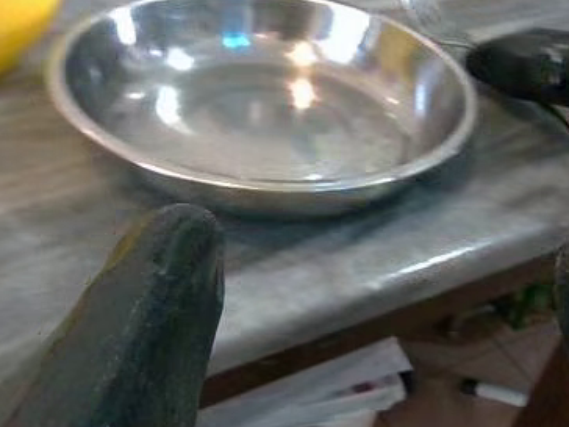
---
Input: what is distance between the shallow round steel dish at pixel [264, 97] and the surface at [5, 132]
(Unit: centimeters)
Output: In the real scene, the shallow round steel dish at pixel [264, 97] and the surface at [5, 132] are separated by 10.5 cm, point to point.
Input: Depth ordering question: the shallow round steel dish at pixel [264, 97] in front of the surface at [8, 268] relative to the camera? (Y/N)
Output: N.
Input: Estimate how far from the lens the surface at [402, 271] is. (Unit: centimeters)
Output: Seen from the camera, the surface at [402, 271] lies at a depth of 21.6 cm.
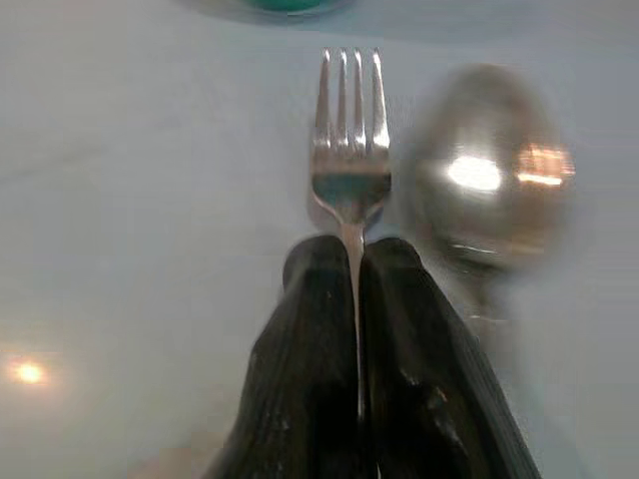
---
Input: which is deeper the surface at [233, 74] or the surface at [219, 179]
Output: Comparing the surface at [219, 179] and the surface at [233, 74], the more distant object is the surface at [233, 74].
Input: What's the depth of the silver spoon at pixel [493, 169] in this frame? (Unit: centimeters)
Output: The distance between the lens and the silver spoon at pixel [493, 169] is 11.1 cm.
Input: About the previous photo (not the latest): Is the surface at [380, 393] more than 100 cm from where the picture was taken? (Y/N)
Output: N.
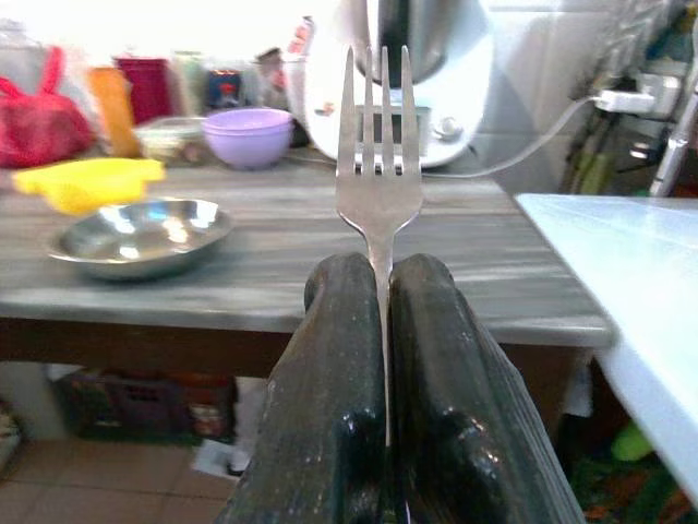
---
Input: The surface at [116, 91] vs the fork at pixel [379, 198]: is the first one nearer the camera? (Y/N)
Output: N.
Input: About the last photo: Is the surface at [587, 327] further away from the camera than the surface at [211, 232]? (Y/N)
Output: N.
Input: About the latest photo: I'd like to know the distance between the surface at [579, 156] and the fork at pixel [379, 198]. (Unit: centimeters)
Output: The Euclidean distance from the surface at [579, 156] to the fork at pixel [379, 198] measures 86.5 cm.
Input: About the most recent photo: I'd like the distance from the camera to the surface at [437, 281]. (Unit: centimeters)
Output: The distance between the camera and the surface at [437, 281] comes out to 8.2 cm.
